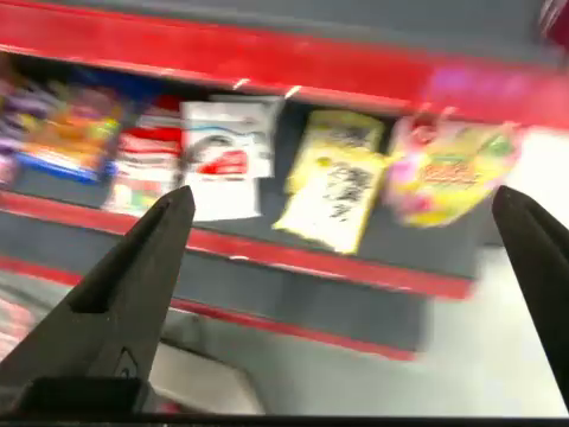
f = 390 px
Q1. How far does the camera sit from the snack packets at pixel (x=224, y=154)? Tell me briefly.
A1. Close to 68.6 centimeters.

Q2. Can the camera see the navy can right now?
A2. nope

